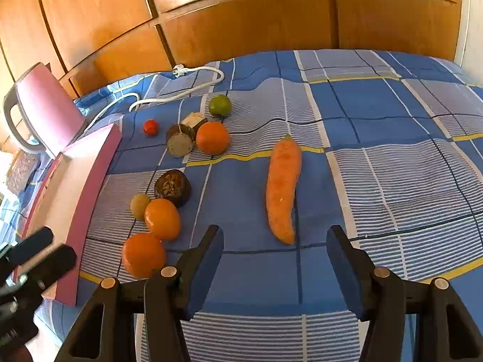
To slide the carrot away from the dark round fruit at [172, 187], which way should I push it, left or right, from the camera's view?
right
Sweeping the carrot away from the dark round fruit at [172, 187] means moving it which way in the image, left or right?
right
